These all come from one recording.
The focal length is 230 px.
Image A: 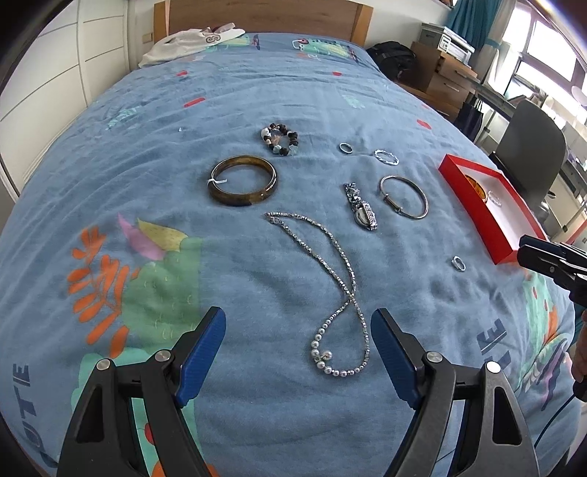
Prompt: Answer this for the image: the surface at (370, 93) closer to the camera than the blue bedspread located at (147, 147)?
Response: Nope

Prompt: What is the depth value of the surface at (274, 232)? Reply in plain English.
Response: The distance between the lens and the surface at (274, 232) is 20.2 cm.

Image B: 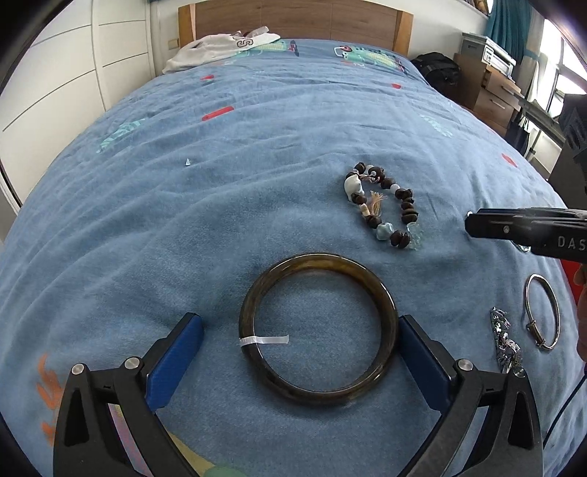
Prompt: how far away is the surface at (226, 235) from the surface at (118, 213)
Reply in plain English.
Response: The straight-line distance between the surface at (118, 213) and the surface at (226, 235) is 9.8 cm.

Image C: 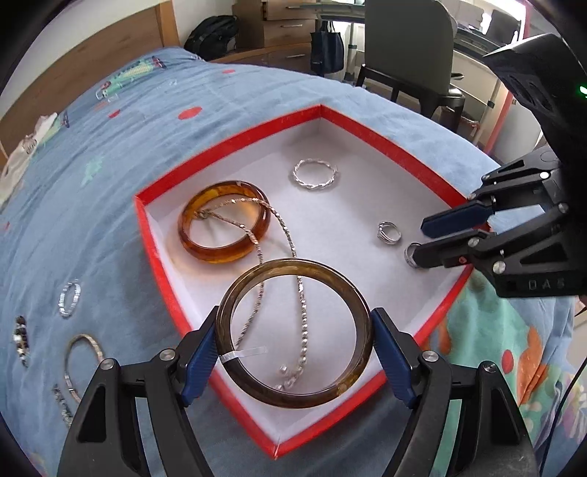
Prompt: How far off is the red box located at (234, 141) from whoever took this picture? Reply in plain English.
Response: Seen from the camera, the red box located at (234, 141) lies at a depth of 18.1 cm.

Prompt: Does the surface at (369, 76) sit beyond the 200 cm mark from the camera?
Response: Nope

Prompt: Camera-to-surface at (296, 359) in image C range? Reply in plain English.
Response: The camera depth at the surface at (296, 359) in image C is 12.5 cm.

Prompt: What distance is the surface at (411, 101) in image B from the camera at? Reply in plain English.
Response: From the look of it, the surface at (411, 101) in image B is 38.0 cm from the camera.

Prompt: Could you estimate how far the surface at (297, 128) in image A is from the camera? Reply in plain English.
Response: The camera sees the surface at (297, 128) in image A at a depth of 30.4 cm.

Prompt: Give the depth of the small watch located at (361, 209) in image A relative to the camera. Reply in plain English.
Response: From the look of it, the small watch located at (361, 209) in image A is 23.2 cm from the camera.

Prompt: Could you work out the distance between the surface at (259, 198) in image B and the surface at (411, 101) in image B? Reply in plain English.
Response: Straight-line distance, the surface at (259, 198) in image B to the surface at (411, 101) in image B: 47.6 cm.

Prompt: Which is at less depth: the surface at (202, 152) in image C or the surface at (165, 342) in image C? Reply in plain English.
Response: Of the two, the surface at (202, 152) in image C and the surface at (165, 342) in image C, the one nearest the camera is the surface at (165, 342) in image C.

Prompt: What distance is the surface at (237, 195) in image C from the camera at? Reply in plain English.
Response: From where the picture was taken, the surface at (237, 195) in image C is about 18.7 cm away.

